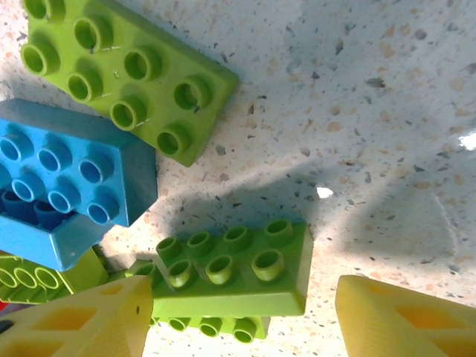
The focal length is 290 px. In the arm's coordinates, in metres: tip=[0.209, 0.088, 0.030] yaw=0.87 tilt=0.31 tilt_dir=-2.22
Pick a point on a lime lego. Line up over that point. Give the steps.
Lime lego: at (238, 276)
Where the gripper would land: (243, 289)
Error right in the picture ≈ -0.002 m
Error up in the picture ≈ 0.004 m
Picture right, in the arm's axes = (cos(yaw), sin(yaw)) = (cos(0.87), sin(0.87)) = (0.645, 0.764)
Picture up, in the arm's axes = (-sin(yaw), cos(yaw)) = (-0.764, 0.645)
Move = error right · picture right + error up · picture up = -0.002 · (0.645, 0.764) + 0.004 · (-0.764, 0.645) = (-0.004, 0.001) m
New position = tip + move = (0.209, 0.088) + (-0.004, 0.001) = (0.205, 0.089) m
Distance to move = √((-0.004)² + 0.001²) = 0.004 m
Already lined up (within 0.02 m)? 0.004 < 0.02, so yes
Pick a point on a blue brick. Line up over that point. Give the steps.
Blue brick: at (68, 179)
Where the gripper would land: (243, 289)
Error right in the picture ≈ -0.064 m
Error up in the picture ≈ 0.028 m
Picture right, in the arm's axes = (cos(yaw), sin(yaw)) = (cos(0.87), sin(0.87)) = (0.645, 0.764)
Picture up, in the arm's axes = (-sin(yaw), cos(yaw)) = (-0.764, 0.645)
Move = error right · picture right + error up · picture up = -0.064 · (0.645, 0.764) + 0.028 · (-0.764, 0.645) = (-0.063, -0.031) m
New position = tip + move = (0.209, 0.088) + (-0.063, -0.031) = (0.146, 0.057) m
Distance to move = √((-0.063)² + (-0.031)²) = 0.070 m
Already lined up (within 0.02 m)? 0.070 ≥ 0.02, so no
